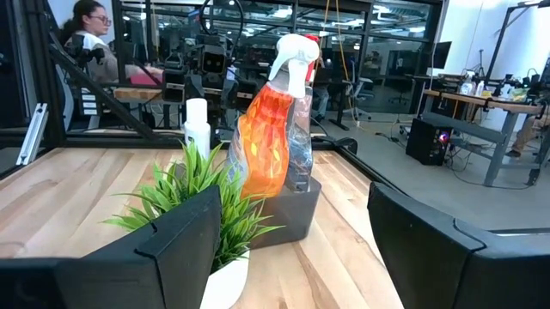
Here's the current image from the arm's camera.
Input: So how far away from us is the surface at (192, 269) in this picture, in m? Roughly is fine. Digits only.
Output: 0.08
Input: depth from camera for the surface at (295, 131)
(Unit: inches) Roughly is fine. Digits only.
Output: 15
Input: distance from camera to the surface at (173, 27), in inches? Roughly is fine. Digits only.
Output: 150
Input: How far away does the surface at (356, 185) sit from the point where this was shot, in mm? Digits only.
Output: 603
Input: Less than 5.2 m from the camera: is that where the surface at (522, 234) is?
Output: Yes
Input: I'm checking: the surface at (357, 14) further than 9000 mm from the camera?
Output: No
